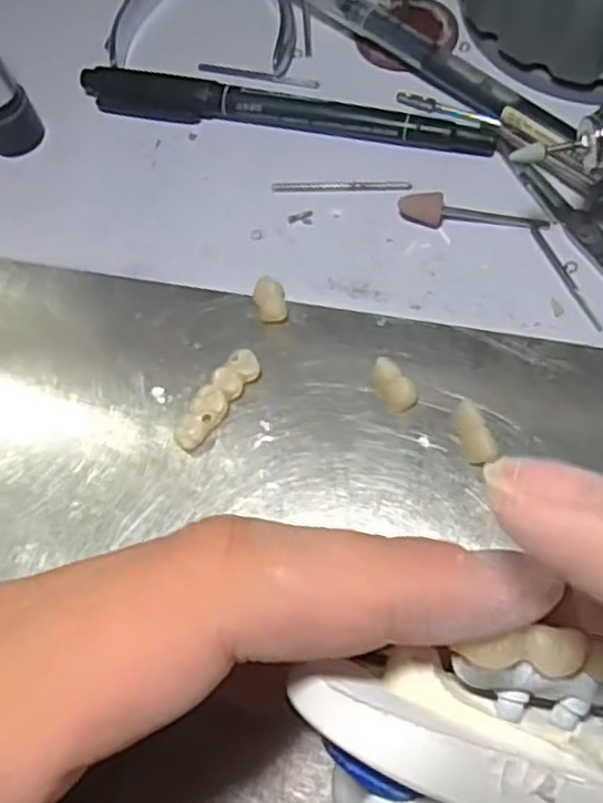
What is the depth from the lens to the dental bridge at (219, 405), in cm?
21.0
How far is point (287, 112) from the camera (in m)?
0.249
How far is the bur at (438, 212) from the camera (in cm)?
23.3
